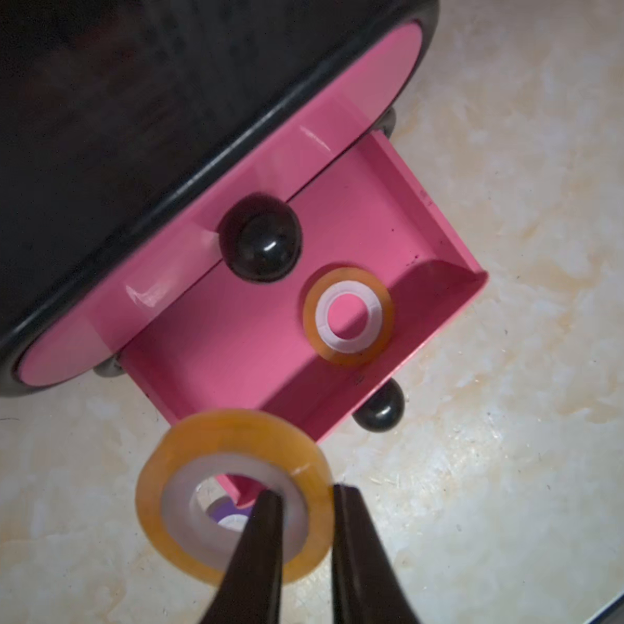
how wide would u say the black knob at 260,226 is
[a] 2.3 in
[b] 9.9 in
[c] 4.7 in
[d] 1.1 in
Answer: d
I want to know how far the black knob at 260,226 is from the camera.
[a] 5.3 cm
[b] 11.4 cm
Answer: b
